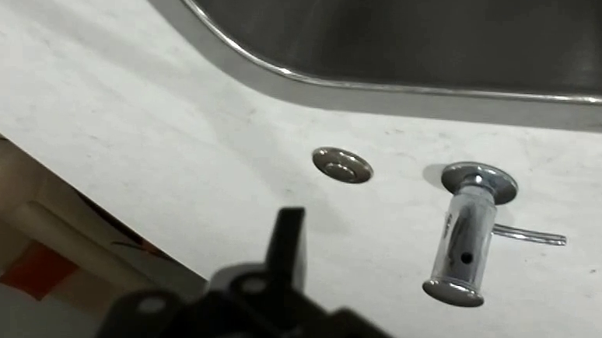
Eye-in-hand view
Operator: So how far away from us is the spot at (432, 155) in this picture (meters)? Just the number.
Robot: 0.365
Operator: whats closer to the camera the spot at (118, 89) or the spot at (17, 231)
Robot: spot at (118, 89)
Operator: What's the spatial distance between the spot at (26, 221) and the spot at (118, 89) (meters)? Just the number.
Robot: 4.346
Operator: Estimate the distance that separates the spot at (432, 155) and the spot at (557, 100). Answer in meters. Just the number.
Robot: 0.089
Operator: How far away from the viewer does the spot at (557, 100) sit (meters)? Just the number.
Robot: 0.301
Operator: is the spot at (351, 43) further away than 0.5 metres from cam
Yes or no?
Robot: no
